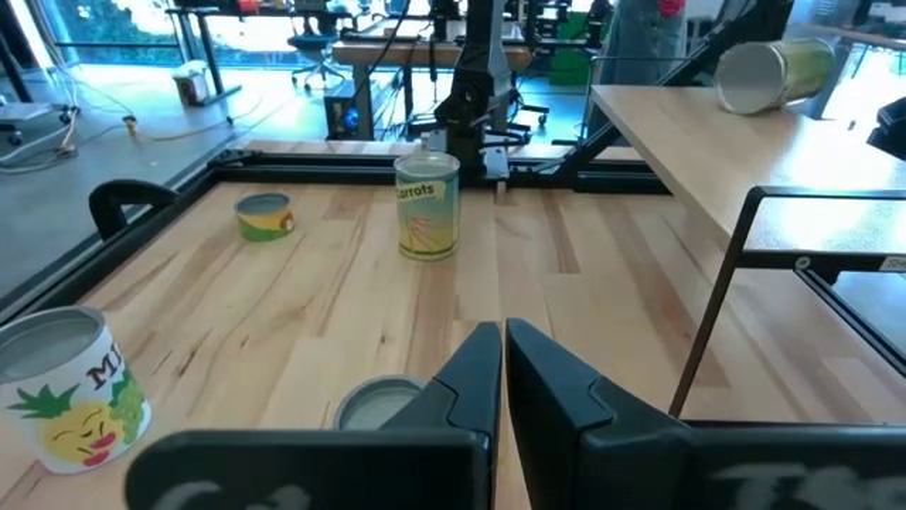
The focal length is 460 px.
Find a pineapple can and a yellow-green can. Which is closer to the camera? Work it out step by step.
Pineapple can: at (74, 403), depth ≈ 26.3 cm
Yellow-green can: at (426, 169), depth ≈ 45.9 cm
Compare the depths: 26.3 < 45.9
Answer: pineapple can
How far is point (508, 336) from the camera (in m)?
0.094
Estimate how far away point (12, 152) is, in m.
2.901
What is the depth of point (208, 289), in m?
0.448
